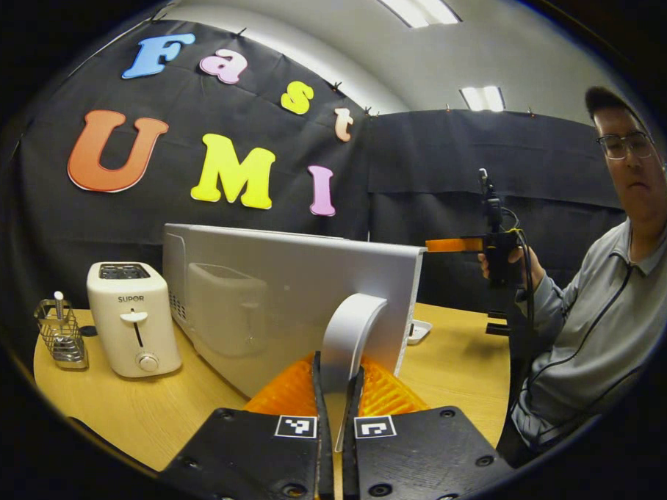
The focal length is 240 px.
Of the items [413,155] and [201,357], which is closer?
[201,357]

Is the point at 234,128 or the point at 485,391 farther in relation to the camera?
the point at 234,128

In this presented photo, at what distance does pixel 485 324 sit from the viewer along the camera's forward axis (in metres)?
0.569

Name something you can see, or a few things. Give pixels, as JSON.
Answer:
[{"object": "small wire rack", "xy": [61, 334]}, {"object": "bench", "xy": [152, 412]}, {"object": "white toaster", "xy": [131, 316]}]

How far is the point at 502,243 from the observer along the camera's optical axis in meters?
0.367

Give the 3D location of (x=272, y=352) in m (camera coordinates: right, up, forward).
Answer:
(-0.052, -0.096, 0.174)

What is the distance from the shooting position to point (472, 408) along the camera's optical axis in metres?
0.210

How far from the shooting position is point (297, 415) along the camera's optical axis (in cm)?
7.2

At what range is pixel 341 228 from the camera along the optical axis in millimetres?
1220

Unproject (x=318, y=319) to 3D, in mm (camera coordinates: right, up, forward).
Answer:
(-10, -52, 149)

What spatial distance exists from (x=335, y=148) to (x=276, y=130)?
38.7 cm

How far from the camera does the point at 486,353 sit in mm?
384

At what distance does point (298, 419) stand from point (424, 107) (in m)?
2.958

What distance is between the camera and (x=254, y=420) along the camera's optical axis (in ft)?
0.199

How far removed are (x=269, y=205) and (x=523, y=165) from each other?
1305 mm

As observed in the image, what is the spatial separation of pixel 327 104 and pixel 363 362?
4.564 feet

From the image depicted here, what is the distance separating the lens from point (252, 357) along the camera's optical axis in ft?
0.632

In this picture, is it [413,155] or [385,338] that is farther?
[413,155]
